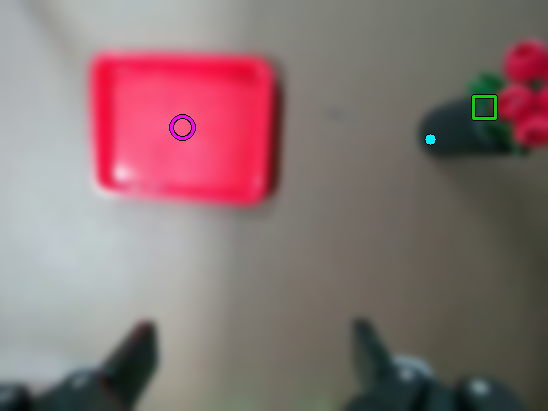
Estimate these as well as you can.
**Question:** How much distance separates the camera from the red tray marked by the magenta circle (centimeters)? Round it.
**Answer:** 63

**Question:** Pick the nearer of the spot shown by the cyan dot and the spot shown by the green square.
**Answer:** spot shown by the green square

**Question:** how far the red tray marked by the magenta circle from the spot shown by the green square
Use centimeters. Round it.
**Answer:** 49

